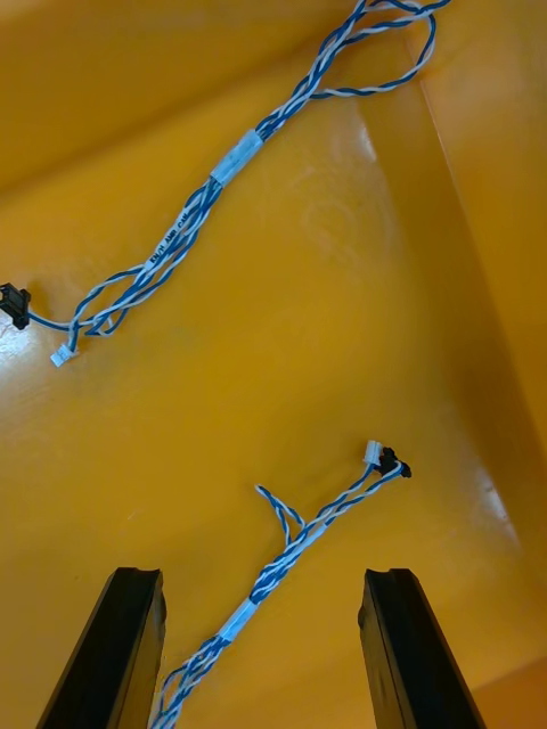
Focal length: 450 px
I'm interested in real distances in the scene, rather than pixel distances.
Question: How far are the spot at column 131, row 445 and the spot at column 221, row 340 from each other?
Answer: I'd say 5.2 centimeters.

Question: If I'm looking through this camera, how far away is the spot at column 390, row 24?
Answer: 14.2 centimeters, roughly.

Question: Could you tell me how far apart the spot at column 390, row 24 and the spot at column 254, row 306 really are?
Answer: The distance is about 10.0 centimeters.

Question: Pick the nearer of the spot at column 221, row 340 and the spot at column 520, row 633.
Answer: The spot at column 221, row 340 is the nearer one.

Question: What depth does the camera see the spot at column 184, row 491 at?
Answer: I'd say 17.1 centimeters.

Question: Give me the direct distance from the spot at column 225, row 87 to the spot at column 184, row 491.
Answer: ~14.1 centimeters

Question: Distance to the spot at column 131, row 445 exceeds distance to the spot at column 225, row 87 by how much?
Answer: The spot at column 131, row 445 is farther by 2.4 centimeters.

